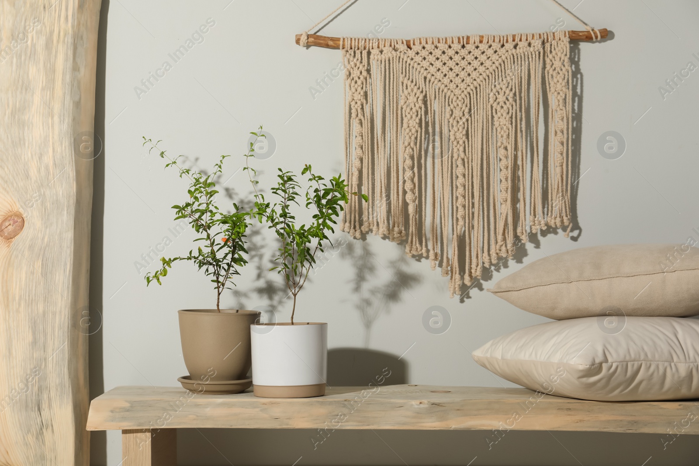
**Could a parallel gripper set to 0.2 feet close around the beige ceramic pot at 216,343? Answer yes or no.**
No.

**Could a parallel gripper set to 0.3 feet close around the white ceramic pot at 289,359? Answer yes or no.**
No.

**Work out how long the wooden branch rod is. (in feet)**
About 2.1 feet.

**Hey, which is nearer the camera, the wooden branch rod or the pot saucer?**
The pot saucer.

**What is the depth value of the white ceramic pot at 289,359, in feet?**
About 4.1 feet.

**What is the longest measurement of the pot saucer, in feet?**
About 0.4 feet.

